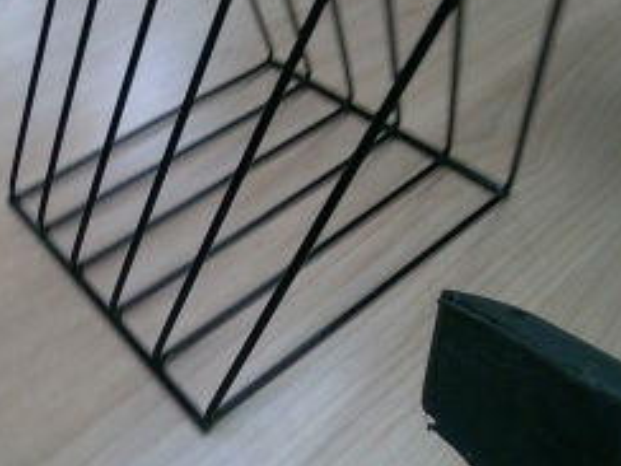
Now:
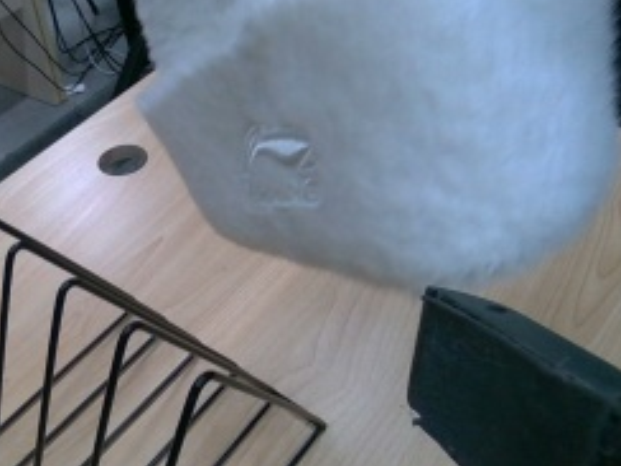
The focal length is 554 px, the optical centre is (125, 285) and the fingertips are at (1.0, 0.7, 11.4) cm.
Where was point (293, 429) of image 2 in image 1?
[466, 193]
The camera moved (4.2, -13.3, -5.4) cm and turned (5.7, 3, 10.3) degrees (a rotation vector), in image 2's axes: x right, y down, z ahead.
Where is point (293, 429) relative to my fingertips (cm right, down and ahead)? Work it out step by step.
Match in image 1: (466, 193)
Lens distortion: small
With the camera's turn undone = (466, 193) rotated by (-5.7, -3, -10.3) degrees = (406, 196)
Disparity in y = 196 - 429 = -233 px
Pixels from centre = 196 - 285 = -89 px
Depth = (focal length · move down - pixels from centre · move ahead) / disparity = (554 · (-13.3) - (-89) · (-5.4)) / (-233) = (-7368.2 - 480.6) / (-233) = -7848.8 / (-233) = 33.7 cm
Right of the camera = (x - centre x) · depth / focal length = (293 - 125) · 33.7 / 554 = 10.2 cm
Down from the camera = (y - centre y) · depth / focal length = (429 - 285) · 33.7 / 554 = 8.8 cm
Offset = (right, down, depth) - fingertips = (10.2, 8.8, 33.7) - (1.0, 0.7, 11.4) = (9.2, 8.1, 22.3) cm
Between the fingers? no
